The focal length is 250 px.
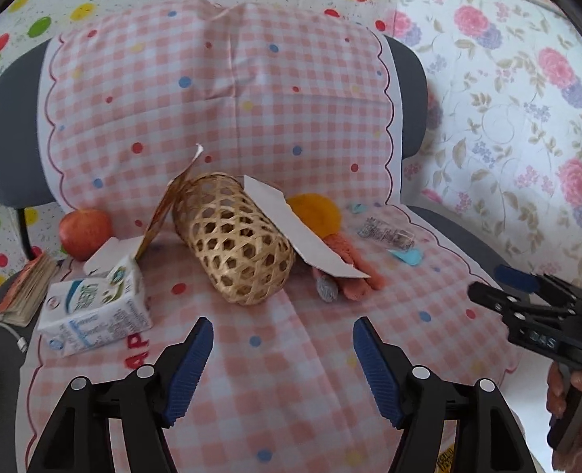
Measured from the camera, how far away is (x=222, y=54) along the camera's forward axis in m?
0.248

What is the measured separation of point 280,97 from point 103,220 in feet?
0.962

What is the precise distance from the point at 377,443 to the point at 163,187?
356 millimetres

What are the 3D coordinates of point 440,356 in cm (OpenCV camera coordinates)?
(13.8, 10.6, 17.8)

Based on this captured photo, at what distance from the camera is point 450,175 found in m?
0.574

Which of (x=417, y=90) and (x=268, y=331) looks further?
(x=417, y=90)

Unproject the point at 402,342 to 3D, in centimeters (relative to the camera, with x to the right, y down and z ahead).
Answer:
(10.0, 9.2, 19.1)

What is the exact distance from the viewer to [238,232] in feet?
0.625

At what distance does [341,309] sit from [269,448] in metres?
0.135

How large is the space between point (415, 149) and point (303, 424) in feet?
1.646

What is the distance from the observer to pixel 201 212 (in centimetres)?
21.8

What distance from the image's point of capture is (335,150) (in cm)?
38.5

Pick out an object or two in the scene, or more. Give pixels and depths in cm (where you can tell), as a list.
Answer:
- brown torn card [170,202]
- small worn book [29,291]
- white torn card [299,230]
- pink checked cloth [279,367]: 16.2 cm
- apple [85,234]: 23.8 cm
- milk carton [97,311]: 14.1 cm

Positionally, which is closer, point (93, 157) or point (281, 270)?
point (281, 270)

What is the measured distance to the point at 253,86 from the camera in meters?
0.283

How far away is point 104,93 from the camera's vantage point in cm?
20.6

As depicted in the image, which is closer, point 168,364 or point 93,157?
point 168,364

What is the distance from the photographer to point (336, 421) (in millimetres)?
131
